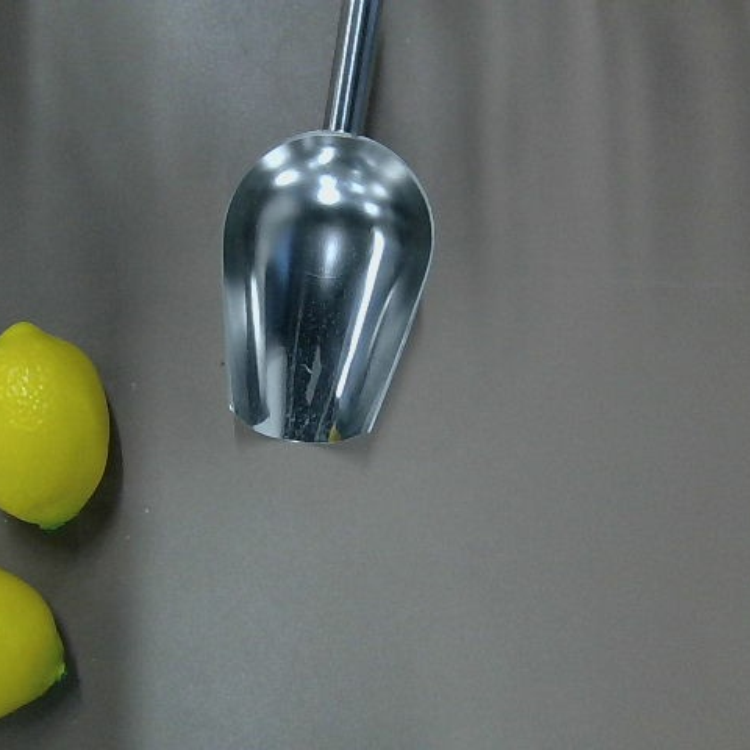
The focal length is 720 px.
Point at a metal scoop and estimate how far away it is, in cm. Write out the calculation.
Pixel: (328, 233)
Endpoints: (225, 221), (432, 221)
Size in the image = 432 − 225 = 207 px
True size ≈ 9.5 cm
Distance from the camera = focal length × true size ÷ size in the image = 720 × 9.5 ÷ 207 = 33.0 cm
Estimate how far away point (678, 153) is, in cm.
37.9
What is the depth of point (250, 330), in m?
0.351
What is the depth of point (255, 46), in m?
0.371
